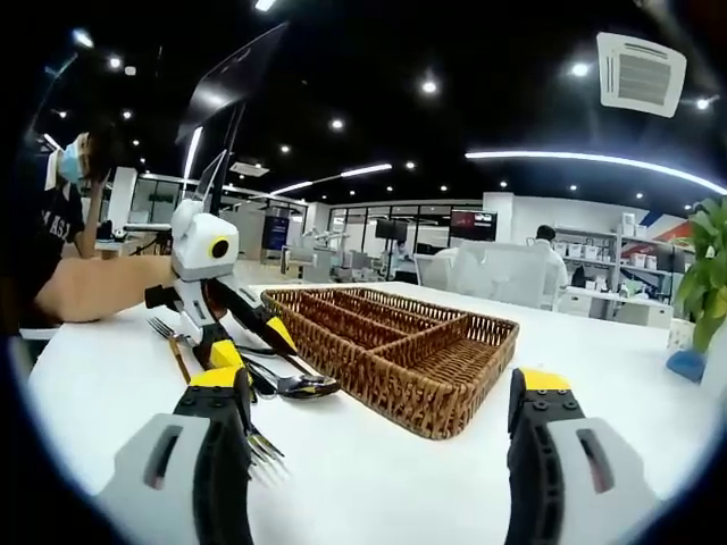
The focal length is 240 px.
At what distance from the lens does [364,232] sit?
4.958 m

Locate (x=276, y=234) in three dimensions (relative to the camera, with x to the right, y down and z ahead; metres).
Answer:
(-2.070, -0.791, 4.736)

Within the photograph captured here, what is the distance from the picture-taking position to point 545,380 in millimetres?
81

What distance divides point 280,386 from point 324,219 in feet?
16.797

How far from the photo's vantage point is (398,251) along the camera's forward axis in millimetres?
3732

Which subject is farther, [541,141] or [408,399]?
[541,141]

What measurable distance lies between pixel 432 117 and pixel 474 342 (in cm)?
298.3

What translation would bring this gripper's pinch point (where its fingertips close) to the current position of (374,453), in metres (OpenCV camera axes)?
(-0.012, 0.077, 0.011)

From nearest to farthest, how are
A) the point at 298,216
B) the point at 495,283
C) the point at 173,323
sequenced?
1. the point at 173,323
2. the point at 495,283
3. the point at 298,216

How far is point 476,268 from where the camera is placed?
1.032 metres

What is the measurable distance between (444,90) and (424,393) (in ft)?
9.156

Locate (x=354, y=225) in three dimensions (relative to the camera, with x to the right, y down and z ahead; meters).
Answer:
(-0.423, -0.987, 5.029)

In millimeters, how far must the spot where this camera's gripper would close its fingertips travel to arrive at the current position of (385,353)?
103

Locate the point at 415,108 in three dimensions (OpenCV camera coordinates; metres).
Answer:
(0.480, -1.958, 2.373)

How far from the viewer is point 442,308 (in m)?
0.415

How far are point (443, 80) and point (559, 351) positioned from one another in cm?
257.2

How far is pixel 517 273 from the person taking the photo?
907 mm

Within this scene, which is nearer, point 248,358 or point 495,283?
point 248,358

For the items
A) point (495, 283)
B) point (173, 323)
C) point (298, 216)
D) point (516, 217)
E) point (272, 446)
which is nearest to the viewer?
point (272, 446)

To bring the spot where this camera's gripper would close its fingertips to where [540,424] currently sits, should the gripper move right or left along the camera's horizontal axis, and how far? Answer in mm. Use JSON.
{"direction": "right", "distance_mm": 46}

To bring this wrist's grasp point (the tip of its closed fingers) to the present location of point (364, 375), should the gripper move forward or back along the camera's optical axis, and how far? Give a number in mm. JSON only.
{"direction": "forward", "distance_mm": 75}

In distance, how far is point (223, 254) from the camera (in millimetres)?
232

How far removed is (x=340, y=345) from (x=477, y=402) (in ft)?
0.466

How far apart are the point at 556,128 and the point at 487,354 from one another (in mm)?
3117

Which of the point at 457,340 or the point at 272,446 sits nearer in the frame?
the point at 272,446

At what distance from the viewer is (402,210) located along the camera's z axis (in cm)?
490.2

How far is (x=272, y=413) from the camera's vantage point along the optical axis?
163mm
